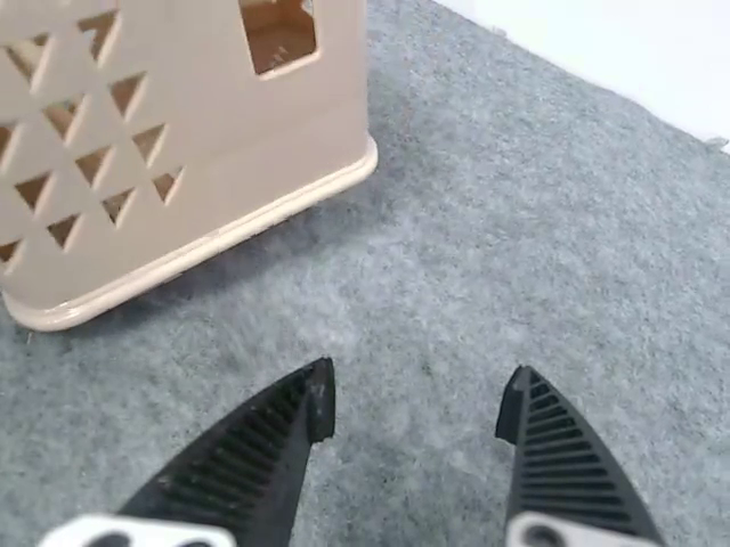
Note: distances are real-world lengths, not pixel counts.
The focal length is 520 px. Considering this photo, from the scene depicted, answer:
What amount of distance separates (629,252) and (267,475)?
0.238 metres

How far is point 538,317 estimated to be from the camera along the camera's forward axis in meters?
0.233

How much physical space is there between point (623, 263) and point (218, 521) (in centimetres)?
24.3

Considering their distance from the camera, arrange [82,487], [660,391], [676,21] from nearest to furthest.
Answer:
1. [82,487]
2. [660,391]
3. [676,21]

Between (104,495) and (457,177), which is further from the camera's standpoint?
(457,177)

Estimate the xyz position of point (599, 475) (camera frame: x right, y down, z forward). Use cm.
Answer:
(4.4, 3.7, 9.5)

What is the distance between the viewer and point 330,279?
0.719 ft

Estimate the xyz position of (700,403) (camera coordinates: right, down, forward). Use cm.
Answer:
(15.3, 5.8, 23.1)

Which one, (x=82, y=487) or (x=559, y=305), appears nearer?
(x=82, y=487)

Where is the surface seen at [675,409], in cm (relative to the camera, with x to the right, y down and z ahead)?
(13.8, 5.9, 22.5)

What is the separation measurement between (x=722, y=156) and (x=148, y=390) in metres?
0.364

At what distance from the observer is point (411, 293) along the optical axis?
0.224 meters

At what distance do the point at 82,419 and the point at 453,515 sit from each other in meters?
0.130

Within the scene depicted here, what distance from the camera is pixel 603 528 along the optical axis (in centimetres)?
8.3

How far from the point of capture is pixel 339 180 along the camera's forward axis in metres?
0.217

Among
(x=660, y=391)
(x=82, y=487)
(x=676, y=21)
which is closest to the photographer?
(x=82, y=487)

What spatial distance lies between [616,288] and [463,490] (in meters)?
0.129

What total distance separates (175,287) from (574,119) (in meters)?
0.252

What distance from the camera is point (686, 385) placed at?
9.21 inches

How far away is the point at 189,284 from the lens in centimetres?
20.5

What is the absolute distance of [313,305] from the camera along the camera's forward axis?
0.211 metres

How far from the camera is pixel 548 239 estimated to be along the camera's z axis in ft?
0.844

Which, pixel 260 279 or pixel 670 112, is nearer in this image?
pixel 260 279
